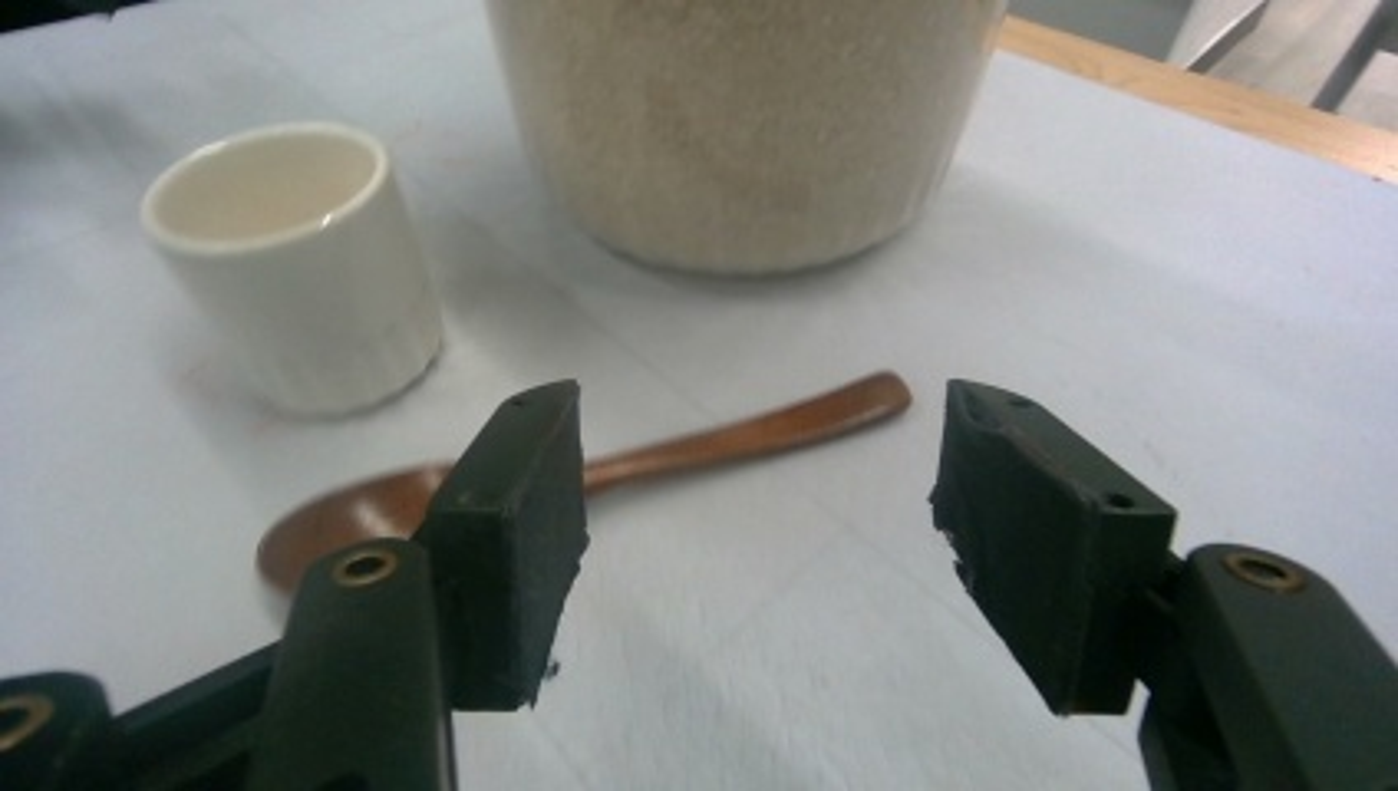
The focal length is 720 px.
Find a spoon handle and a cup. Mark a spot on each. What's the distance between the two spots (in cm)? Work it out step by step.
Spoon handle: at (872, 400), depth ≈ 22.3 cm
Cup: at (331, 275), depth ≈ 18.9 cm
Offset in the image plane ≈ 15.5 cm
Depth offset = 22.3 - 18.9 = 3.4 cm
Distance = sqrt(offset in the image plane^2 + depth offset^2) = sqrt(15.5^2 + 3.4^2) = 15.9 cm
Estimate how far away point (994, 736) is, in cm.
16.1
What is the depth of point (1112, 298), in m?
0.257
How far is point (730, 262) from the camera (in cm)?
24.4
